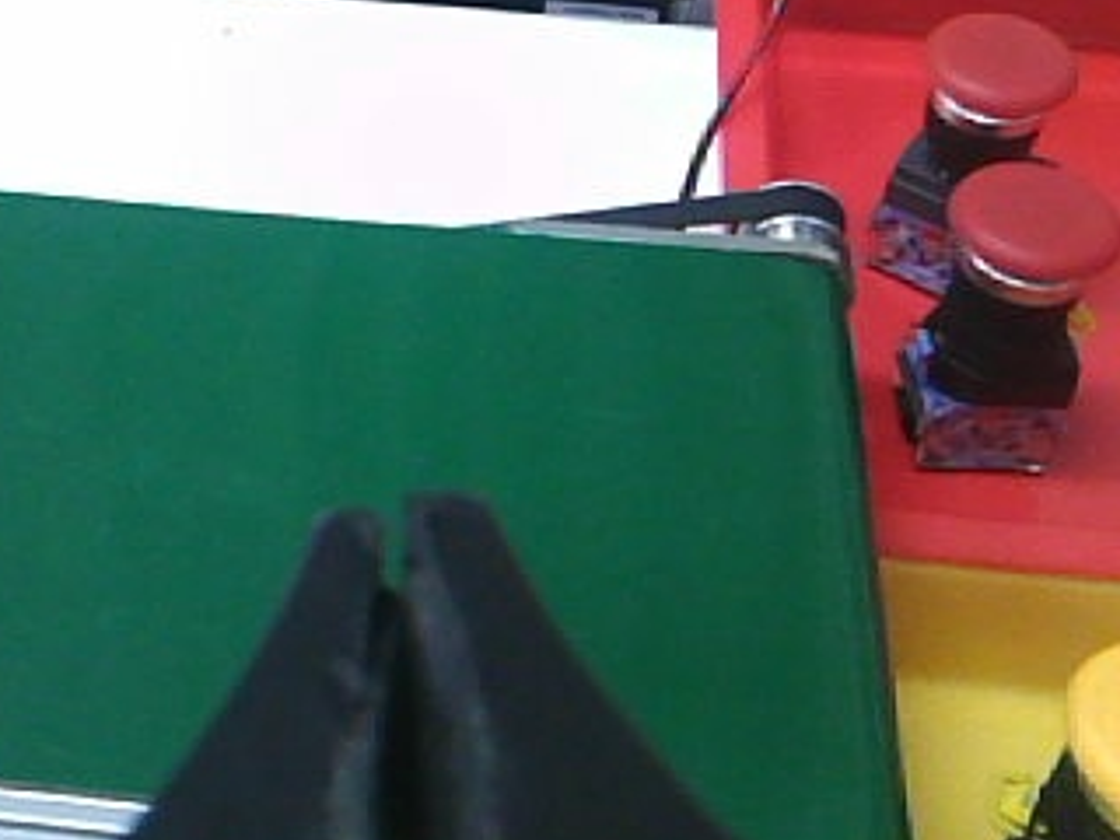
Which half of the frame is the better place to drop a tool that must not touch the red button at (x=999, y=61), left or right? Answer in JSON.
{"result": "left"}
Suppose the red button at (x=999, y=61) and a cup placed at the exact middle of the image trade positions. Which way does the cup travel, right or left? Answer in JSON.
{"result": "right"}
